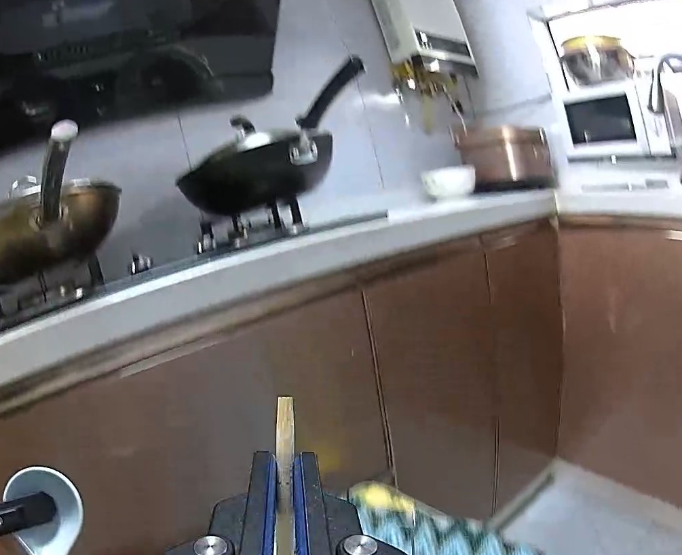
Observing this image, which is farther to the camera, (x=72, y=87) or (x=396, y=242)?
(x=72, y=87)

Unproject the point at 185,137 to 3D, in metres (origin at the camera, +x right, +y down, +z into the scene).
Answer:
(-0.380, -0.373, 0.983)

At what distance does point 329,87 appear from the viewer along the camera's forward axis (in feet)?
1.96

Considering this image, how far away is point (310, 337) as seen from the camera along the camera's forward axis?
1.746 feet

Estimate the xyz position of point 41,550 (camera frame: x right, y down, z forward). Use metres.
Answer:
(-0.167, 0.147, 0.152)

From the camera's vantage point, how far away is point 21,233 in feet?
1.54

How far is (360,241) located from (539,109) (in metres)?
1.23

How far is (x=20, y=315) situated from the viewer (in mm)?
545

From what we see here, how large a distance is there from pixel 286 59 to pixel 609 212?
961 millimetres

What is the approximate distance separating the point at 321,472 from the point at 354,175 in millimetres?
942

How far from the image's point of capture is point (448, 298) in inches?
26.86

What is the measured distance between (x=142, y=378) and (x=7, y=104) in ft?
2.48

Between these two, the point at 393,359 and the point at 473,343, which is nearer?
the point at 393,359

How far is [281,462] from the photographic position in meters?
0.11

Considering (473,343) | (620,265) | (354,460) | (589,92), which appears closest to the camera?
(354,460)

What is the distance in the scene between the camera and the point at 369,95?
1.32 m

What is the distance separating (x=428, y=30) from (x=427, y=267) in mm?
1075

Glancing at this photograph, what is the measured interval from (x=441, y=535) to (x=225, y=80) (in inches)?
41.53

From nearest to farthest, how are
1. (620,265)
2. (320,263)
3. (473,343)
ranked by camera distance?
(320,263), (473,343), (620,265)

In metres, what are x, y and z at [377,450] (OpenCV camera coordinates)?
(0.062, 0.264, 0.610)

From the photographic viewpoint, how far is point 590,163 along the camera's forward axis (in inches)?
49.54

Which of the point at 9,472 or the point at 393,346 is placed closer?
the point at 9,472

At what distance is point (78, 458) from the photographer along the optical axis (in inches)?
14.30
